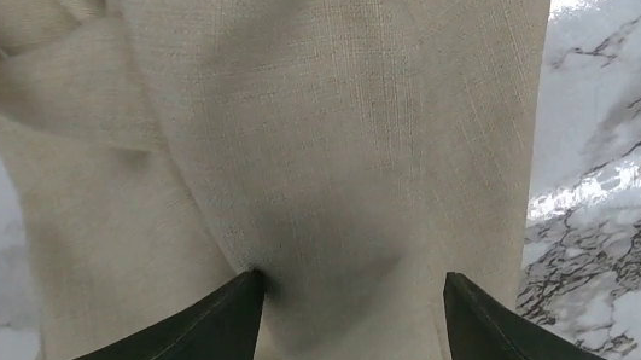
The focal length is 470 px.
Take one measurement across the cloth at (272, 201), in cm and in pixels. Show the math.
True size: about 19.3 cm
Endpoints: (21, 201), (526, 201)
Apparent size = 526 - 21 = 505 px
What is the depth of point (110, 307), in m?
0.183
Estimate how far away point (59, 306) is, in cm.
18.1
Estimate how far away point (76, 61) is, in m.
0.134
